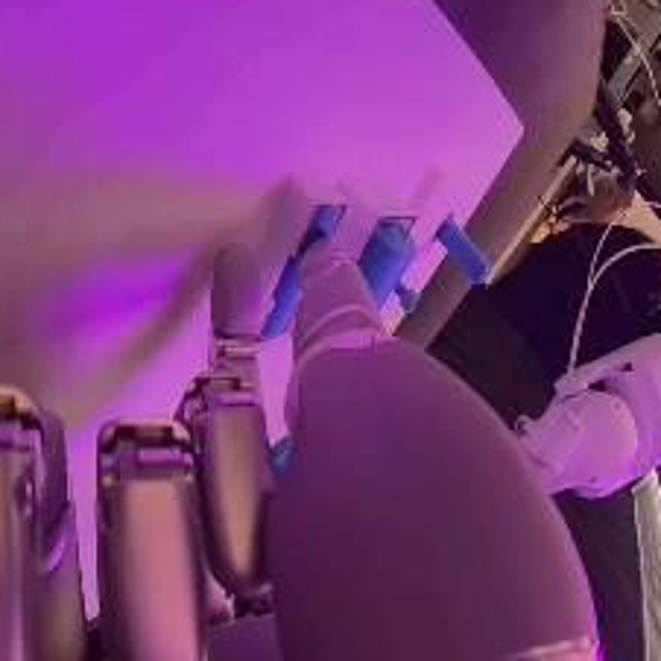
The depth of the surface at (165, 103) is 7.6 cm.
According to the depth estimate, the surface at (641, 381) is 33.7 cm from the camera.
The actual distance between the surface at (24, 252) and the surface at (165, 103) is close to 4.0 cm.
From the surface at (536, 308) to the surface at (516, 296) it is 15.5 cm.
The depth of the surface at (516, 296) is 249.6 cm.
